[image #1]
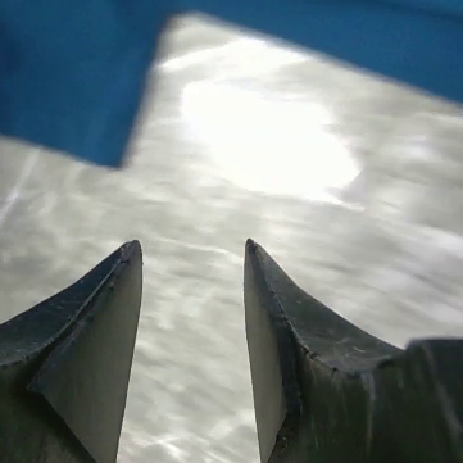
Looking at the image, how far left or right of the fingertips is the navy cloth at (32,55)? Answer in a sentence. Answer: I need to move sideways to line up with the navy cloth at (32,55), and the move is 9.6 cm to the left.
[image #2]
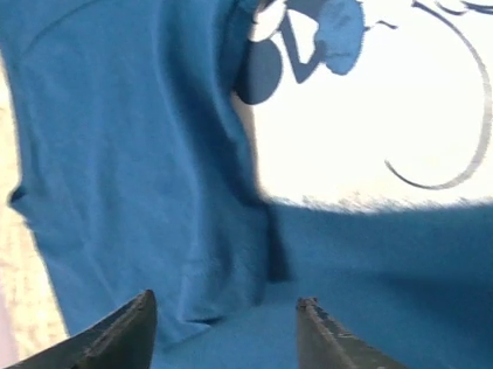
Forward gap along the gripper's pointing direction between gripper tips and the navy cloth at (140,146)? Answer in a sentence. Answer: In the pointing direction, the distance still to close between the jaws and the navy cloth at (140,146) is 11.3 cm.
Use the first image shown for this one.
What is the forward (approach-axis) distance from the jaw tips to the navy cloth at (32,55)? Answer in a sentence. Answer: Depth-wise, along the approach, the navy cloth at (32,55) lies in front of the fingers by 16.0 cm.
